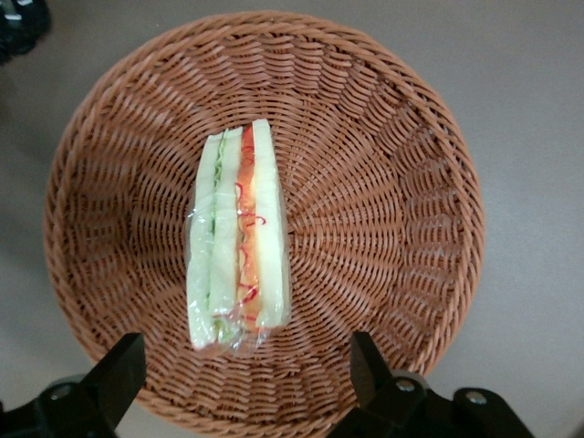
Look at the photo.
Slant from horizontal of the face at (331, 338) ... 5 degrees
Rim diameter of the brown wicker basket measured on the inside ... 27.2 cm
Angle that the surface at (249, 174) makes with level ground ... 44 degrees
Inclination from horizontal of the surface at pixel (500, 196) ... 0 degrees
